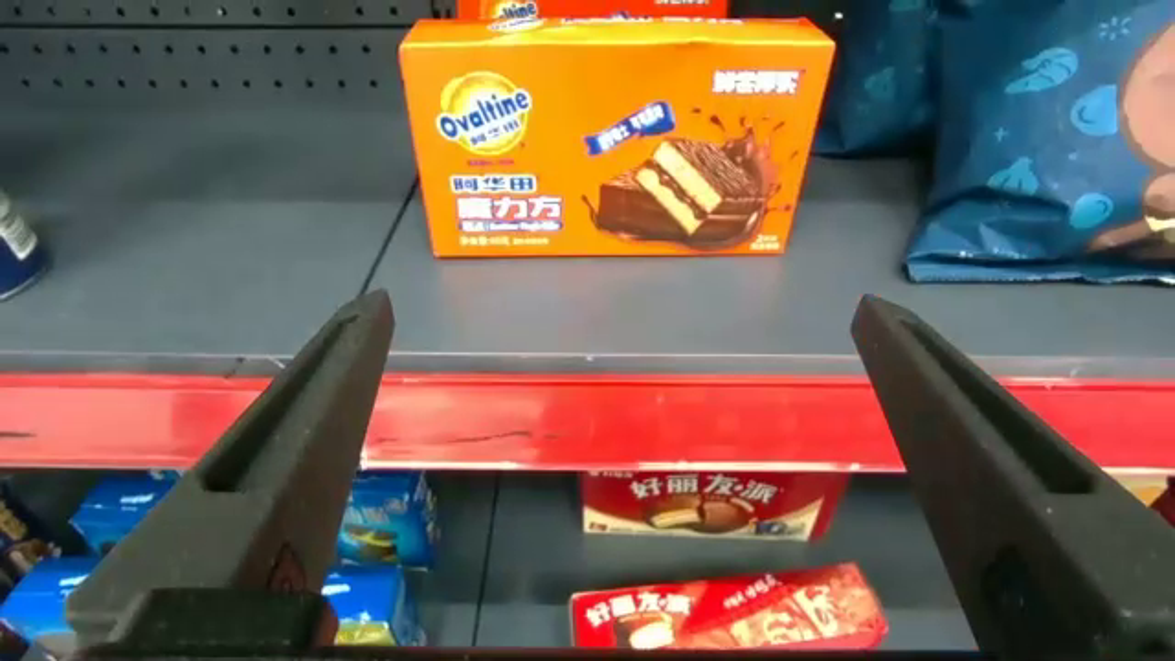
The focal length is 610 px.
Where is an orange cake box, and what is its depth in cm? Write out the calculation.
Position in the image: (614, 131)
Edge pixels: (414, 138), (812, 135)
Span in pixels = sqrt((812 - 414)^2 + (138 - 135)^2) = 398 px
True span ≈ 18.1 cm
Distance = focal length * true span / span in pixels = 610 * 18.1 / 398 = 27.7 cm
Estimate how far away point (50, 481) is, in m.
0.561
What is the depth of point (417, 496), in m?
0.539
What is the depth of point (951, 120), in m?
0.301
